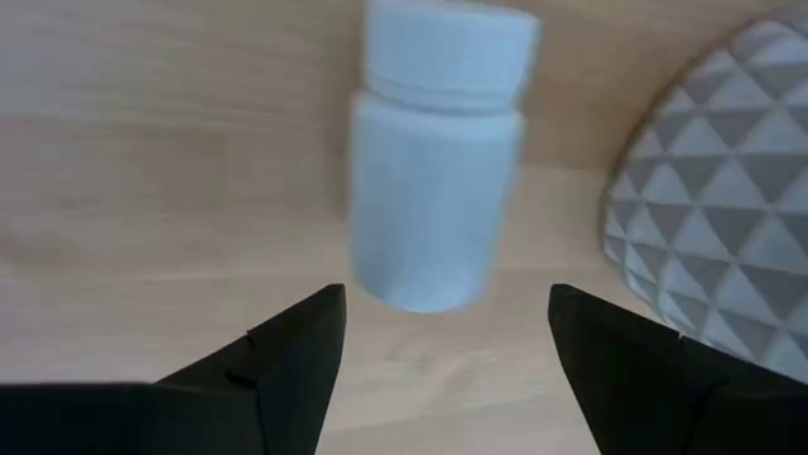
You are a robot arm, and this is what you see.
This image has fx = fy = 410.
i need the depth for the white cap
Approximately 7.6 cm.
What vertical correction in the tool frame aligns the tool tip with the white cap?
Shift 6.0 cm up to line up.
